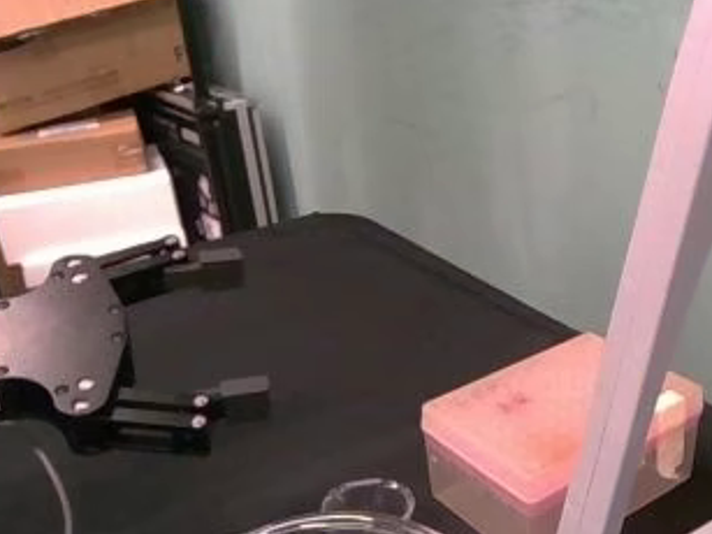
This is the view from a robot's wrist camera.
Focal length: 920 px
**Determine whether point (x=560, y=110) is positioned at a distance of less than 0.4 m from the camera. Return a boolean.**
False

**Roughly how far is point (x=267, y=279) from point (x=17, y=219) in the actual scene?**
1.097 m

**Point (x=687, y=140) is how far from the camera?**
0.281 m

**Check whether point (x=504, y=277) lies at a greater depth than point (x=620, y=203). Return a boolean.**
True

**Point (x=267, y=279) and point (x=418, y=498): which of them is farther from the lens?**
Point (x=267, y=279)

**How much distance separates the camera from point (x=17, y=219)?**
1.698 m

